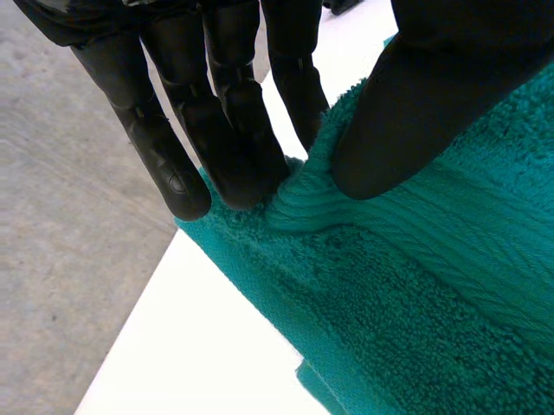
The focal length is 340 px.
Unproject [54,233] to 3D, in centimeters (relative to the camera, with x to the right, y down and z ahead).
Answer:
(-34.9, 3.7, 52.8)

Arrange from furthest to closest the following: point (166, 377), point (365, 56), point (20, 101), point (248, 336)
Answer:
point (20, 101) → point (365, 56) → point (166, 377) → point (248, 336)

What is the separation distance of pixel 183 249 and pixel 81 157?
8.97 inches

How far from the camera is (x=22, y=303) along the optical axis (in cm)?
49.6

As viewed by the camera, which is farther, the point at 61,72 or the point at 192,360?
the point at 61,72

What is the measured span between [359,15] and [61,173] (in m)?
0.54

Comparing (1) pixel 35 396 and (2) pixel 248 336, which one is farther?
(1) pixel 35 396

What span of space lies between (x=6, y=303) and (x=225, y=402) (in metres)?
0.41

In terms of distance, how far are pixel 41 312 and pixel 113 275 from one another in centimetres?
11.2

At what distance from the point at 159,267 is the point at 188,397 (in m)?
0.32

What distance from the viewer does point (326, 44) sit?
1.926 feet

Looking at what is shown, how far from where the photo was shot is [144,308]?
0.54 m

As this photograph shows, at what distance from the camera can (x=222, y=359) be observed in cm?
31.1

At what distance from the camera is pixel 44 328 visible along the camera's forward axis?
50.9 cm

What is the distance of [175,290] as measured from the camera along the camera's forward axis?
1.594ft

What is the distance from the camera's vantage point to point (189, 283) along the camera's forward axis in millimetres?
461

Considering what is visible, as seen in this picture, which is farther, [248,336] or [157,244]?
[157,244]

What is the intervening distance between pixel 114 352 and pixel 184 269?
0.19 metres

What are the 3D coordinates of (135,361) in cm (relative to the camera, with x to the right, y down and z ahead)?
(-19.1, 20.4, 45.3)

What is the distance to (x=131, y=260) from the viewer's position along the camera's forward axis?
592mm

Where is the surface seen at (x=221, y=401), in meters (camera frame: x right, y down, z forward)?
(-0.047, 0.160, 0.281)

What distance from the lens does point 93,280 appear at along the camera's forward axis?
1.817ft

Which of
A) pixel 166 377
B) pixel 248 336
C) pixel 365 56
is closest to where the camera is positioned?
pixel 248 336
